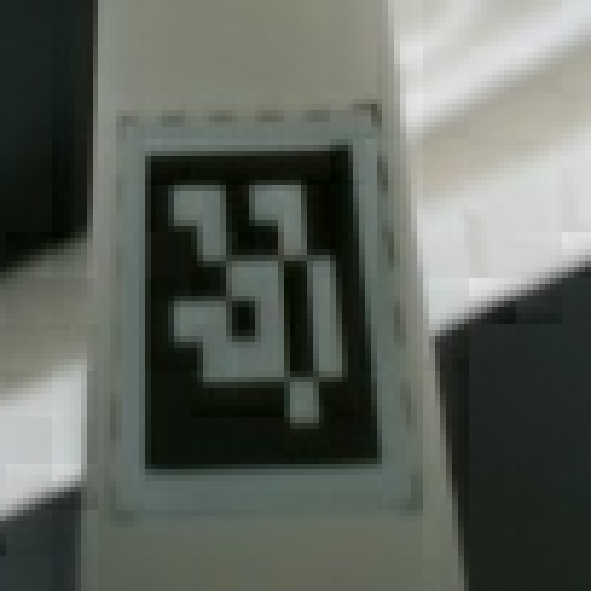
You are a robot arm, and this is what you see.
- 3D distance between point (559,8) and point (26,286): 13.7 centimeters.
- point (559,8) depth from viewpoint: 20.4 centimeters.
- point (570,385) camera depth: 27.0 centimeters.
- depth to point (26,37): 21.4 centimeters.
- real distance point (472,437) to point (26,37): 14.3 centimeters.
